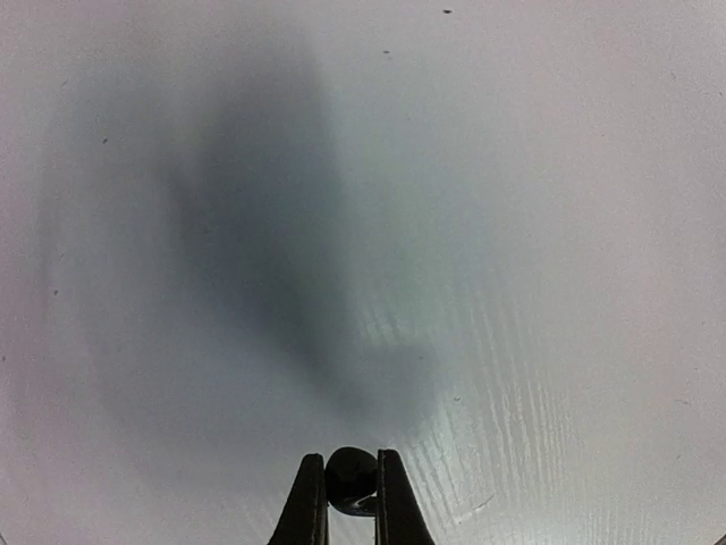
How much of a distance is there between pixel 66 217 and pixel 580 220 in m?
0.18

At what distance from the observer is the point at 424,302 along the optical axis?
0.12m

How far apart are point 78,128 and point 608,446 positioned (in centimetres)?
23.8

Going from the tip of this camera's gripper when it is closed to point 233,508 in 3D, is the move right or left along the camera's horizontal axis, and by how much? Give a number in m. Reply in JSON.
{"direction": "left", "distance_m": 0.043}

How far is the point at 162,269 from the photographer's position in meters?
0.11

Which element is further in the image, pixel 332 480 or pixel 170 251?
pixel 170 251

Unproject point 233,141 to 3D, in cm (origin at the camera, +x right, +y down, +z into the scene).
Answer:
(-3.8, -4.1, 11.4)

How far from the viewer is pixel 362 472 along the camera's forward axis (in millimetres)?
93

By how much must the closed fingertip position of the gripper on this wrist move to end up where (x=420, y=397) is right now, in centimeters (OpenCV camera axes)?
(2.1, -1.2, 2.6)

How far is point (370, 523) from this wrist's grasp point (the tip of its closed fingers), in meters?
0.05

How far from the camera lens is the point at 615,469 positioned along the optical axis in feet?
0.41

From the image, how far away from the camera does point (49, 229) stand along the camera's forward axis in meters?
0.11

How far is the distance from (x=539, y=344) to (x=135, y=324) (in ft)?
0.44

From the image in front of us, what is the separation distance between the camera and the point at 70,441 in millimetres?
113

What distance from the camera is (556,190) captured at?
4.72 inches

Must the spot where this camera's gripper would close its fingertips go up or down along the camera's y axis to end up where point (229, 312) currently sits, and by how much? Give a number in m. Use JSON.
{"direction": "up", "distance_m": 0.040}

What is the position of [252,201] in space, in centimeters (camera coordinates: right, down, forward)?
(-3.1, -2.2, 11.5)

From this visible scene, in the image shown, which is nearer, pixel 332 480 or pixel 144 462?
pixel 332 480

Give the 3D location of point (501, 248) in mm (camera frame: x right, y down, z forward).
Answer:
(47, -8, 119)

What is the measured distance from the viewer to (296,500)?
0.07 metres

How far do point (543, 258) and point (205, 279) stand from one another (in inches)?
4.32

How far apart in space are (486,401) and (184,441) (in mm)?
103

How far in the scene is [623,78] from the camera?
4.75 inches

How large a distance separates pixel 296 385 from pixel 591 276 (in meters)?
0.11
